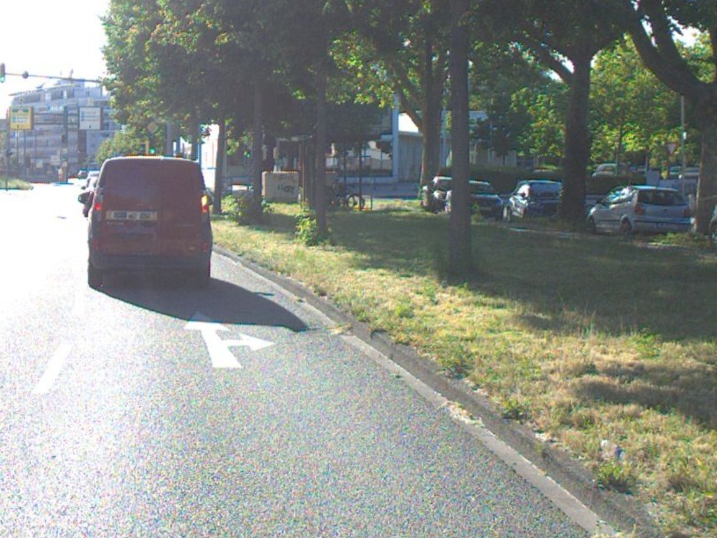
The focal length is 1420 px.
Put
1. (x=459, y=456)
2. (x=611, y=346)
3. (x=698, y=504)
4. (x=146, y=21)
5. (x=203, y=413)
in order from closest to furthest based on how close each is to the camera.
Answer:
(x=698, y=504)
(x=459, y=456)
(x=203, y=413)
(x=611, y=346)
(x=146, y=21)

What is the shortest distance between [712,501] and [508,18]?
12.1m

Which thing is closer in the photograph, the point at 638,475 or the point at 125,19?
the point at 638,475

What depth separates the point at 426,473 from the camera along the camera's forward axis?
8086mm

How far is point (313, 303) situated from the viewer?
18.6 m

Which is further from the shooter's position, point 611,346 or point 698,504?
point 611,346

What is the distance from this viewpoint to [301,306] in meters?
18.6

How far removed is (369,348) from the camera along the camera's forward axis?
1441 cm

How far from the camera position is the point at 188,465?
8063 mm

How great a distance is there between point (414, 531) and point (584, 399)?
3121 millimetres

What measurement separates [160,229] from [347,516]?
12.4 metres

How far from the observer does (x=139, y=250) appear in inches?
755

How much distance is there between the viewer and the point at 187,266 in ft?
62.5

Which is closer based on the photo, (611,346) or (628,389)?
(628,389)

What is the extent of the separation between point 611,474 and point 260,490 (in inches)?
70.3

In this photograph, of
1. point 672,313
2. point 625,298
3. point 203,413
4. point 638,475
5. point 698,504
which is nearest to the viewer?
point 698,504

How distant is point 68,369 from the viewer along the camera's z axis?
11802 mm

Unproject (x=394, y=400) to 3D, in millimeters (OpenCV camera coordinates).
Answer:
(260, 929, 10752)

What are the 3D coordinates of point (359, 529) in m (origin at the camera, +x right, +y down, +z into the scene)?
(0.00, 1.15, 6.74)

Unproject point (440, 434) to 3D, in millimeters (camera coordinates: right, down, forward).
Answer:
(519, 1011, 9351)

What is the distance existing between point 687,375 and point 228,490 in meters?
4.37

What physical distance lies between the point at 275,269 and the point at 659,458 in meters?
15.4

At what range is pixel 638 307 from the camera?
52.3 ft
